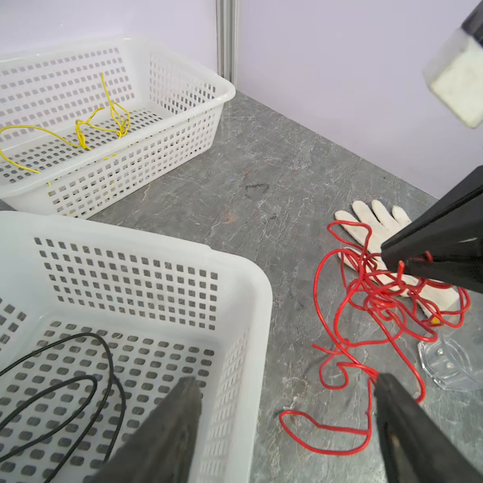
1. To shove the white perforated plastic basket near x=15, y=280 toward the middle of the image, which side of it do you press on, right or left?
[1] right [2] left
2
2. For someone standing in front of the camera and facing it, is the white work glove near x=386, y=225 to their left or right?
[1] left [2] right
1
